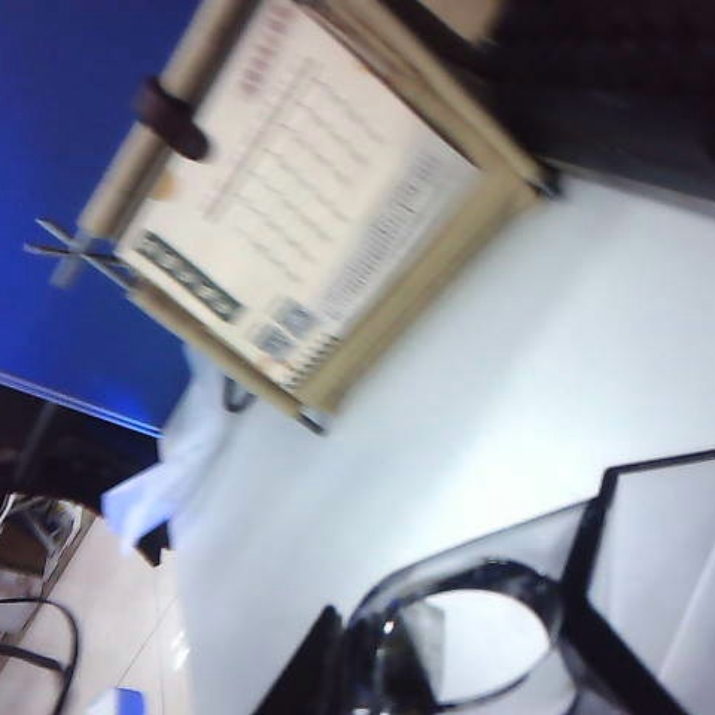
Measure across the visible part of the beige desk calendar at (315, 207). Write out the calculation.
Physical size ≈ 15.9 cm
Edges: (168, 66), (419, 307)
Apparent size = √((419 − 168)² + (307 − 66)²) = 348 px
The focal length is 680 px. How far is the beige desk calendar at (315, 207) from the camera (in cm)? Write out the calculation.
Depth = focal length × physical size / apparent size = 680 × 15.9 / 348 = 31.1 cm
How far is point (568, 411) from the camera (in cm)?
25.1
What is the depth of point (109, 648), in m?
2.638
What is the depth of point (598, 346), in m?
0.252
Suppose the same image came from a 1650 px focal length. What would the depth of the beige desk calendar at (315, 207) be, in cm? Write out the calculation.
Depth = focal length × physical size / apparent size = 1650 × 15.9 / 348 = 75.4 cm
